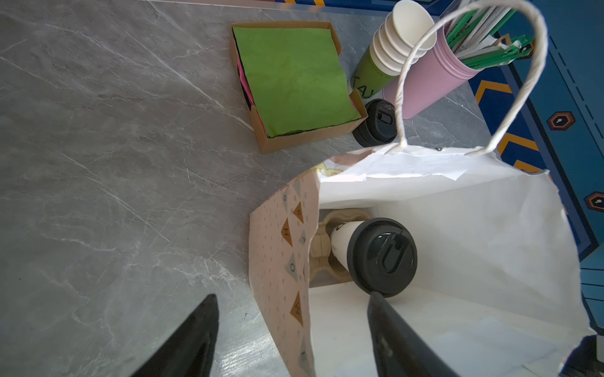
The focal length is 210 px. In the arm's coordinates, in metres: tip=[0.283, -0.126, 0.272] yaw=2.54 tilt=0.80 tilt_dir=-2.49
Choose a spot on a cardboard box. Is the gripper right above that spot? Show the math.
Cardboard box: pixel (284, 142)
Spot straight below the gripper: (246, 265)
Gap right in the image: about 0.051 m
Gap up in the image: about 0.190 m
Image right, in the arm's axes = (cos(yaw), sin(yaw)) = (cos(2.54), sin(2.54)) = (-0.824, 0.566)
Image up, in the arm's axes = (-sin(yaw), cos(yaw)) = (-0.566, -0.824)
Move = gap right * image right + gap up * image up = 0.051 * (-0.824, 0.566) + 0.190 * (-0.566, -0.824) = (-0.150, -0.128) m
New position = tip + move = (0.283, -0.126) + (-0.150, -0.128) = (0.133, -0.254) m
Length of the move = sqrt((-0.150)^2 + (-0.128)^2) = 0.197 m
Lined up (within 0.02 m)? 0.197 >= 0.02, so no
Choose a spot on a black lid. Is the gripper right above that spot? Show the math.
Black lid: pixel (376, 131)
Spot straight below the gripper: (246, 265)
Gap right in the image: about 0.234 m
Gap up in the image: about 0.231 m
Image right, in the arm's axes = (cos(yaw), sin(yaw)) = (cos(2.54), sin(2.54)) = (-0.824, 0.566)
Image up, in the arm's axes = (-sin(yaw), cos(yaw)) = (-0.566, -0.824)
Move = gap right * image right + gap up * image up = 0.234 * (-0.824, 0.566) + 0.231 * (-0.566, -0.824) = (-0.324, -0.058) m
New position = tip + move = (0.283, -0.126) + (-0.324, -0.058) = (-0.041, -0.184) m
Length of the move = sqrt((-0.324)^2 + (-0.058)^2) = 0.329 m
Lined up (within 0.02 m)? 0.329 >= 0.02, so no
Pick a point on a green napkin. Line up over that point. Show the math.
Green napkin: pixel (294, 73)
Spot straight below the gripper: (246, 265)
Gap right in the image: about 0.066 m
Gap up in the image: about 0.314 m
Image right, in the arm's axes = (cos(yaw), sin(yaw)) = (cos(2.54), sin(2.54)) = (-0.824, 0.566)
Image up, in the arm's axes = (-sin(yaw), cos(yaw)) = (-0.566, -0.824)
Move = gap right * image right + gap up * image up = 0.066 * (-0.824, 0.566) + 0.314 * (-0.566, -0.824) = (-0.232, -0.221) m
New position = tip + move = (0.283, -0.126) + (-0.232, -0.221) = (0.051, -0.347) m
Length of the move = sqrt((-0.232)^2 + (-0.221)^2) = 0.320 m
Lined up to begin with (within 0.02 m)? 0.320 >= 0.02, so no
